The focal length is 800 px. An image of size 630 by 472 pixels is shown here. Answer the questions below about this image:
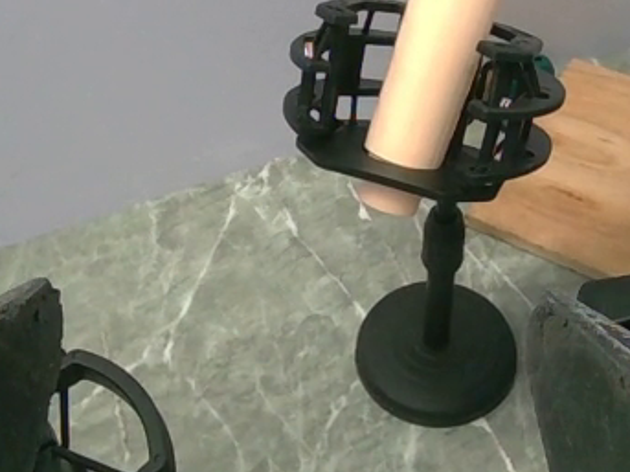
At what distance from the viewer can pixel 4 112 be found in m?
0.577

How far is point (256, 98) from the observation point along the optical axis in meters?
0.644

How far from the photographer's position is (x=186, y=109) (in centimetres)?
62.8

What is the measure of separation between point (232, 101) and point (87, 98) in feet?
0.373

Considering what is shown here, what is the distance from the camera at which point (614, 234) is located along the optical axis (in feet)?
1.950

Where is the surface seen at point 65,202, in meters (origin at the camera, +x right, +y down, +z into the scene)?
(-0.204, -0.027, 0.649)

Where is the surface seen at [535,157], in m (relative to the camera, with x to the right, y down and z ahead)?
(0.082, -0.029, 0.292)

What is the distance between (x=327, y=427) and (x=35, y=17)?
1.111ft

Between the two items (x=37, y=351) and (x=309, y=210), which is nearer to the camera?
(x=37, y=351)

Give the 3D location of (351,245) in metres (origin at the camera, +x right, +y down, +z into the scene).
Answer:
(0.029, 0.007, 0.624)

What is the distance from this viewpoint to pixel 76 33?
0.554 m

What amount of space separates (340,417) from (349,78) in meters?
0.288

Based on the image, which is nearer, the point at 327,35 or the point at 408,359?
the point at 327,35

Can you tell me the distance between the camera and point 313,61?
288mm

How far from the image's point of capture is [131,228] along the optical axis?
2.150ft

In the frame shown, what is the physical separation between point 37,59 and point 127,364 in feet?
0.740

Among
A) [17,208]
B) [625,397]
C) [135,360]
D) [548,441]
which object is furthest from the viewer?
[17,208]

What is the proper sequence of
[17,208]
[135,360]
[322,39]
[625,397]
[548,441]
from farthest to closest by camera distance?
[17,208], [135,360], [322,39], [548,441], [625,397]

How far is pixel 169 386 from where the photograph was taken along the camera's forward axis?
55.8 centimetres

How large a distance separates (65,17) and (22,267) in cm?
20.9

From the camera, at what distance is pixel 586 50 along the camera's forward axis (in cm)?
73.7

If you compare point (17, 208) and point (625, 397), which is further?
point (17, 208)

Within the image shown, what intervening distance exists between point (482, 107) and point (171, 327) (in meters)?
0.378
